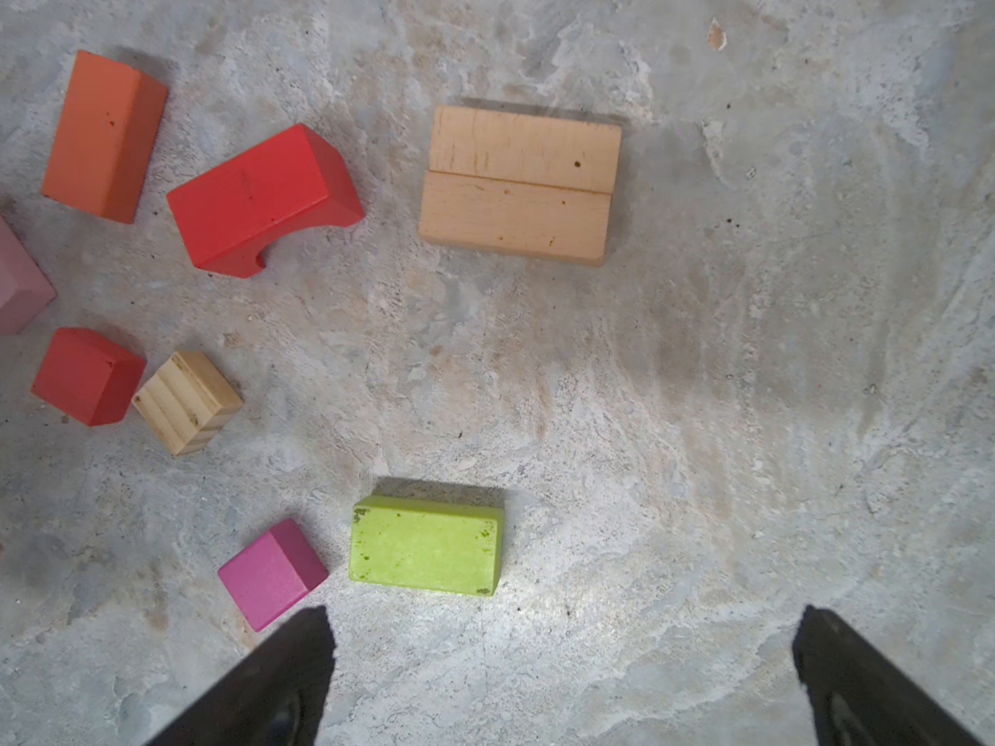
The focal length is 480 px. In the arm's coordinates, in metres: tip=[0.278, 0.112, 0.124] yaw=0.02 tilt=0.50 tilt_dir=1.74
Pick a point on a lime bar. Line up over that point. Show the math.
Lime bar: pixel (425, 544)
Spot straight below the gripper: (578, 495)
Offset right in the image ≈ -0.061 m
Offset up in the image ≈ -0.016 m
Image right, in the arm's axes = (cos(yaw), sin(yaw)) = (cos(0.02), sin(0.02)) = (1.000, 0.020)
Image up, in the arm's axes = (-sin(yaw), cos(yaw)) = (-0.020, 1.000)
Move = offset right · image right + offset up · image up = -0.061 · (1.000, 0.020) + (-0.016) · (-0.020, 1.000) = (-0.061, -0.017) m
Goal = tip + move = (0.278, 0.112) + (-0.061, -0.017) = (0.217, 0.095) m
Distance to move = √((-0.061)² + (-0.017)²) = 0.063 m
Lined up before moving (within 0.02 m)? 0.063 ≥ 0.02, so no
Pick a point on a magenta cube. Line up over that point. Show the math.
Magenta cube: pixel (272, 573)
Spot straight below the gripper: (578, 495)
Offset right in the image ≈ -0.127 m
Offset up in the image ≈ -0.027 m
Image right, in the arm's axes = (cos(yaw), sin(yaw)) = (cos(0.02), sin(0.02)) = (1.000, 0.020)
Image up, in the arm's axes = (-sin(yaw), cos(yaw)) = (-0.020, 1.000)
Move = offset right · image right + offset up · image up = -0.127 · (1.000, 0.020) + (-0.027) · (-0.020, 1.000) = (-0.126, -0.030) m
Goal = tip + move = (0.278, 0.112) + (-0.126, -0.030) = (0.152, 0.082) m
Distance to move = √((-0.126)² + (-0.030)²) = 0.130 m
Lined up before moving (within 0.02 m)? 0.130 ≥ 0.02, so no
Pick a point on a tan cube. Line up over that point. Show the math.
Tan cube: pixel (187, 401)
Spot straight below the gripper: (578, 495)
Offset right in the image ≈ -0.163 m
Offset up in the image ≈ 0.039 m
Image right, in the arm's axes = (cos(yaw), sin(yaw)) = (cos(0.02), sin(0.02)) = (1.000, 0.020)
Image up, in the arm's axes = (-sin(yaw), cos(yaw)) = (-0.020, 1.000)
Move = offset right · image right + offset up · image up = -0.163 · (1.000, 0.020) + 0.039 · (-0.020, 1.000) = (-0.164, 0.036) m
Goal = tip + move = (0.278, 0.112) + (-0.164, 0.036) = (0.114, 0.148) m
Distance to move = √((-0.164)² + 0.036²) = 0.168 m
Lined up before moving (within 0.02 m)? 0.168 ≥ 0.02, so no
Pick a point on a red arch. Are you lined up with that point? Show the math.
Red arch: pixel (259, 198)
Spot straight below the gripper: (578, 495)
Offset right in the image ≈ -0.119 m
Offset up in the image ≈ 0.111 m
Image right, in the arm's axes = (cos(yaw), sin(yaw)) = (cos(0.02), sin(0.02)) = (1.000, 0.020)
Image up, in the arm's axes = (-sin(yaw), cos(yaw)) = (-0.020, 1.000)
Move = offset right · image right + offset up · image up = -0.119 · (1.000, 0.020) + 0.111 · (-0.020, 1.000) = (-0.121, 0.109) m
Goal = tip + move = (0.278, 0.112) + (-0.121, 0.109) = (0.157, 0.221) m
Distance to move = √((-0.121)² + 0.109²) = 0.163 m
Lined up (within 0.02 m)? 0.163 ≥ 0.02, so no
